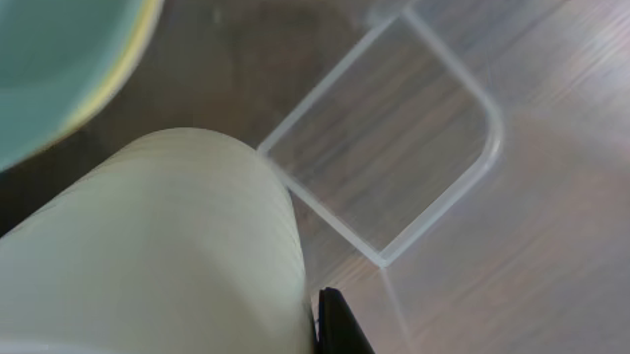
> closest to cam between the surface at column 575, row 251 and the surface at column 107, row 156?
I'd say the surface at column 107, row 156.
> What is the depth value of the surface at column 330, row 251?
Close to 7.1 inches.
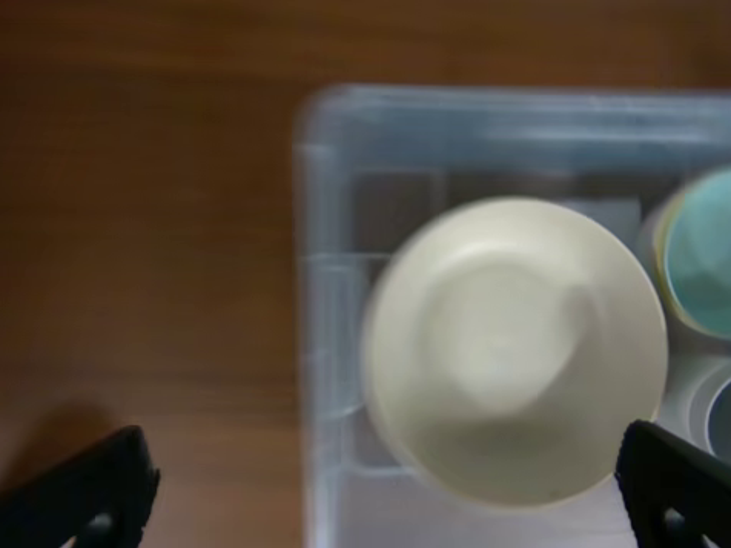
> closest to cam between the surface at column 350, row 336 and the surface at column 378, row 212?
I'd say the surface at column 350, row 336.
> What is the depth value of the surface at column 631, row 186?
Close to 16.0 inches.
